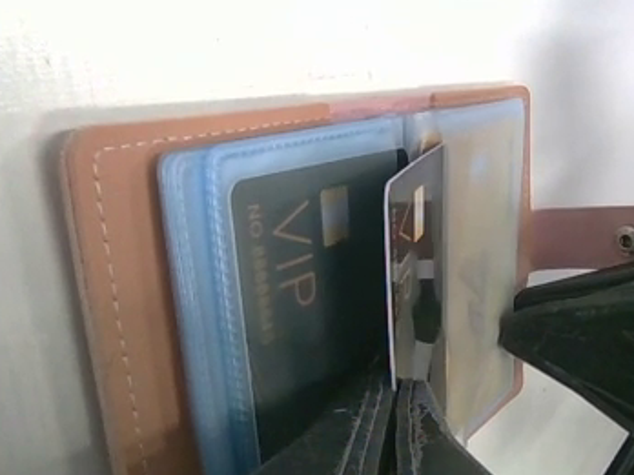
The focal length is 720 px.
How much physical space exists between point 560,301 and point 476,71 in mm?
69

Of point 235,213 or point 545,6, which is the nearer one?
point 235,213

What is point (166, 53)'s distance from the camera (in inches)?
4.61

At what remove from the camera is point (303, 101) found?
0.470 feet

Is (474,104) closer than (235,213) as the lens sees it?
No

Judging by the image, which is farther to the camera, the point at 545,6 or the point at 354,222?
the point at 545,6

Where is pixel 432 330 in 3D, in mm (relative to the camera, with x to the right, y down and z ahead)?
(29, 22, 169)

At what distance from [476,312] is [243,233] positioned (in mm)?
93

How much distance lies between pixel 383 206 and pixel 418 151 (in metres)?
0.018

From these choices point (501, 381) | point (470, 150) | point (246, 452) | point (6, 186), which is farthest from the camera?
point (501, 381)

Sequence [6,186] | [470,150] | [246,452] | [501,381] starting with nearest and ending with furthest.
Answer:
[6,186] < [246,452] < [470,150] < [501,381]

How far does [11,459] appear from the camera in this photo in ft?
0.337

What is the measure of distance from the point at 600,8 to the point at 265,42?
0.597 feet

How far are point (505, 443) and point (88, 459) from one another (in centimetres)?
16.8

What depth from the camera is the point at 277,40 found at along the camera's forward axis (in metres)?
0.135

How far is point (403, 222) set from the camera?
0.150m

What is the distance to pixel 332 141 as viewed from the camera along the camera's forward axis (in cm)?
13.8

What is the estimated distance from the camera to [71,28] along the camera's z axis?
105 millimetres

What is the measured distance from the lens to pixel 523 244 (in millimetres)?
217

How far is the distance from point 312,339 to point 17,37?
6.9cm

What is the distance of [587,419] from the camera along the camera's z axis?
31.0cm

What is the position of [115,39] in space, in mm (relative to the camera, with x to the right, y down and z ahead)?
(-28, -29, 110)

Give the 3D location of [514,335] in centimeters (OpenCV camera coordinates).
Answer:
(5.9, 2.9, 20.3)
